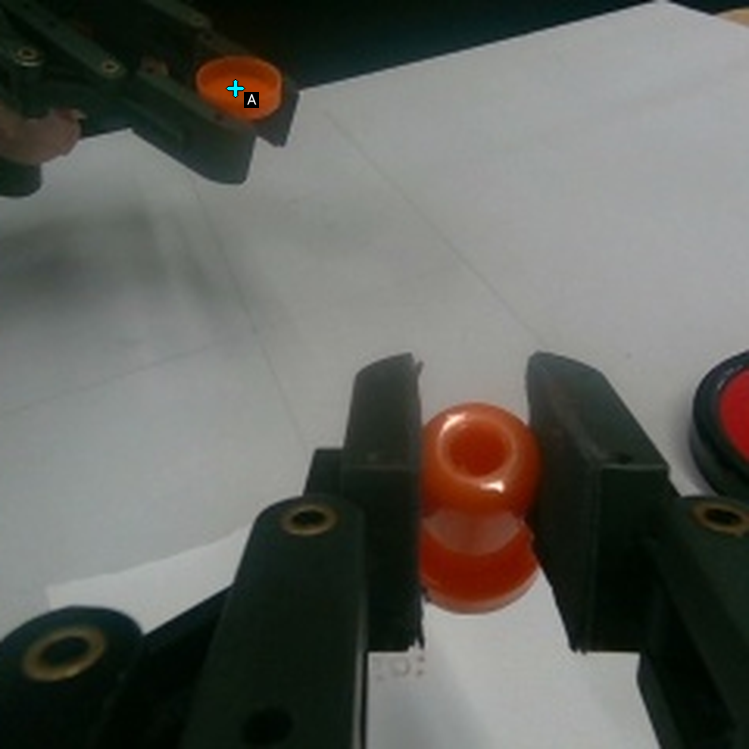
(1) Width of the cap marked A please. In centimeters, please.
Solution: 2.7 centimeters.
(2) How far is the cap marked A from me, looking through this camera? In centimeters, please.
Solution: 21.7 centimeters.
